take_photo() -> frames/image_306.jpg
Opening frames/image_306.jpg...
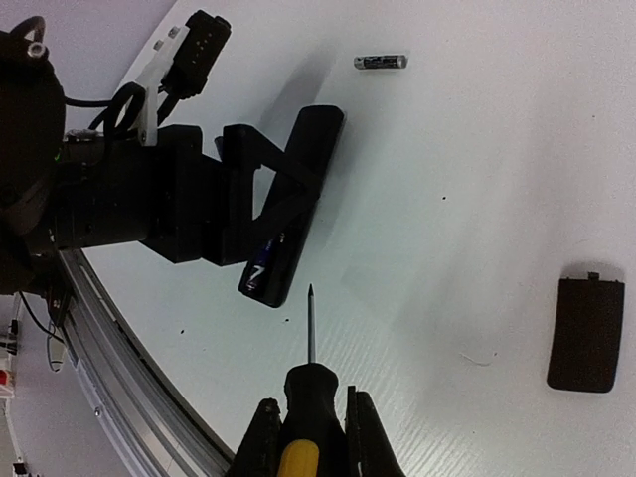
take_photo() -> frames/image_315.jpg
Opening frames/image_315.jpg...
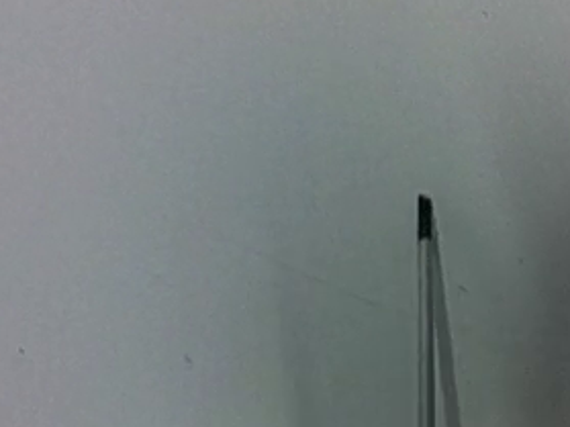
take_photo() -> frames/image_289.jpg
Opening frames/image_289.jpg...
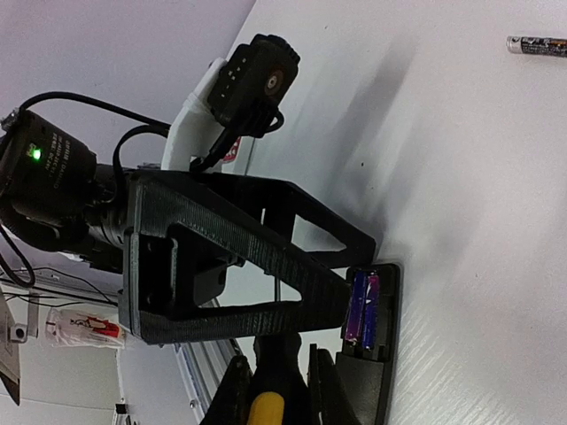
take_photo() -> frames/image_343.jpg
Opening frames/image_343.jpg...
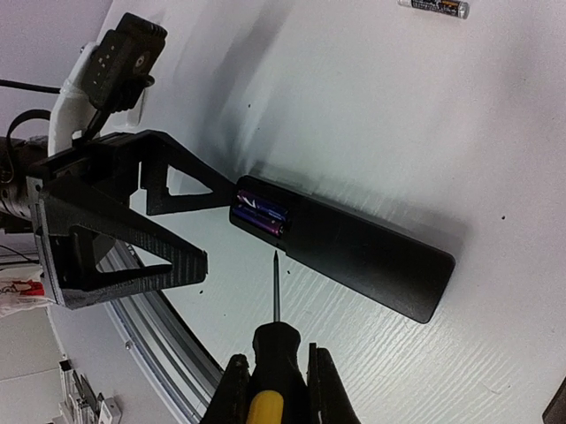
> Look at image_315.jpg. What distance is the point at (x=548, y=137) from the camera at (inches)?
It's about 5.9 inches away.
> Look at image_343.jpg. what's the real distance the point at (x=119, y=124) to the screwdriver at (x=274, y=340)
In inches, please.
14.0 inches or so.
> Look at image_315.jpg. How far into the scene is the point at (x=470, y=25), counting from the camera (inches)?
About 6.8 inches.
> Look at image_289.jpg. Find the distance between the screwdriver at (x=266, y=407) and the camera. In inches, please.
Approximately 2.7 inches.
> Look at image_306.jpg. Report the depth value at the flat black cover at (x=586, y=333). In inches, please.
Depth: 5.0 inches.
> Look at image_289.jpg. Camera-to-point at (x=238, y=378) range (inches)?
Somewhere near 3.0 inches.
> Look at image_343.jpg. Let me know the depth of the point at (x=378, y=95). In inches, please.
I'd say 6.3 inches.
